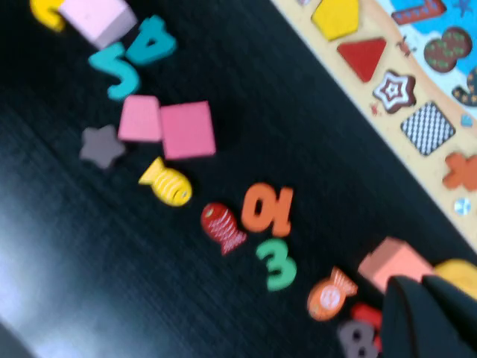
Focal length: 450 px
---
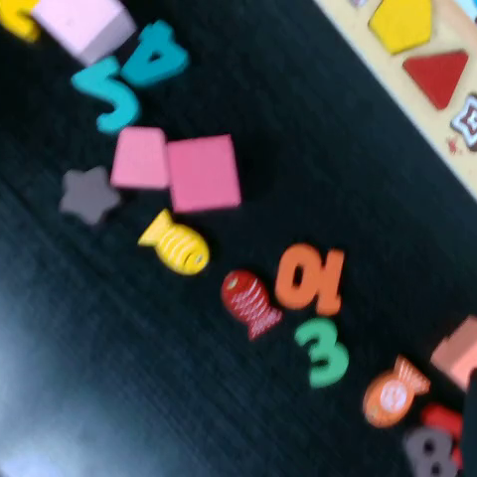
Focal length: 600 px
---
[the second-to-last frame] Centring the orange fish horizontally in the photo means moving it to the left.
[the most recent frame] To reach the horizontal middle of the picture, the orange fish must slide left.
